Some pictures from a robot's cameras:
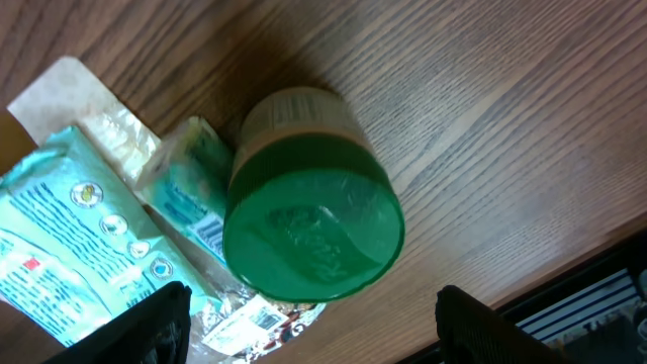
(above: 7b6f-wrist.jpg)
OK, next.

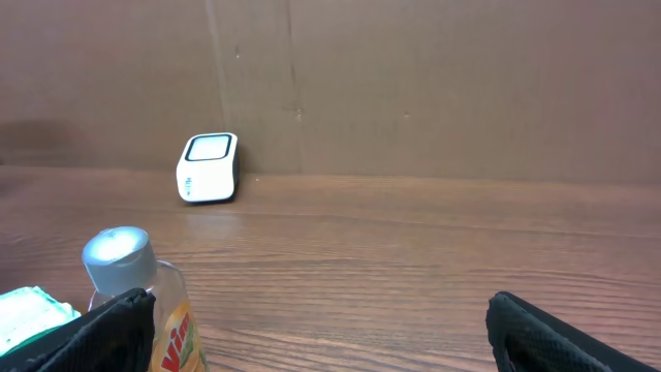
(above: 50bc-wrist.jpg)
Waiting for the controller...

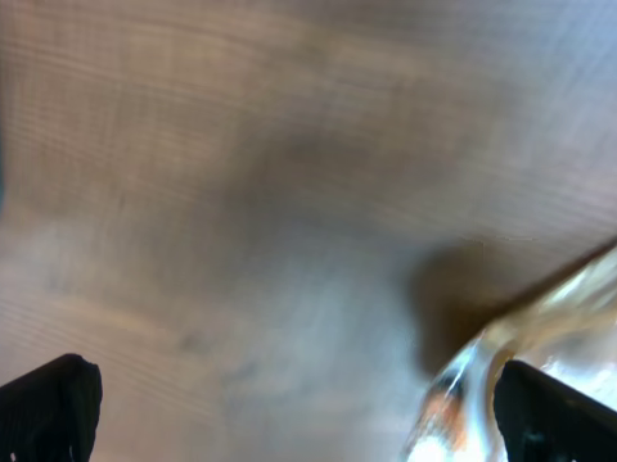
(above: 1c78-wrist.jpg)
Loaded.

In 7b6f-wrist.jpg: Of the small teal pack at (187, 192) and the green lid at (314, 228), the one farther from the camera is the small teal pack.
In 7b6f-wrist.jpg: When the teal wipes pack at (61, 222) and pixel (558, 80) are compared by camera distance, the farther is pixel (558, 80).
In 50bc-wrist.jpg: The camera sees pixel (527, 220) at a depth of 46.9 cm.
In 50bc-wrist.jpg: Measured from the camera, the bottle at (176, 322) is 19.6 cm away.
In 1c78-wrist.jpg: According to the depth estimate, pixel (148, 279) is 21.9 cm from the camera.
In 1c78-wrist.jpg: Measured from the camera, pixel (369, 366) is 19.9 cm away.
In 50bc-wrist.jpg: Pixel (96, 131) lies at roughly 70.6 cm from the camera.
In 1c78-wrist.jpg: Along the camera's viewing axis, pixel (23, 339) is 26.7 cm out.
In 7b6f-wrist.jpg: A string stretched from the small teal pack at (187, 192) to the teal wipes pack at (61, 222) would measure 7.3 cm.
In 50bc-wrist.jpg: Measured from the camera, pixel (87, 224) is 51.3 cm away.
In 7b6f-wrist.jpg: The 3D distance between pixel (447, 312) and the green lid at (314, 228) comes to 4.8 cm.
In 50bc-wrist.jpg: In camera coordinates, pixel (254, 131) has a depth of 64.0 cm.
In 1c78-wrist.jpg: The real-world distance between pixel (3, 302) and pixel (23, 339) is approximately 2.8 cm.
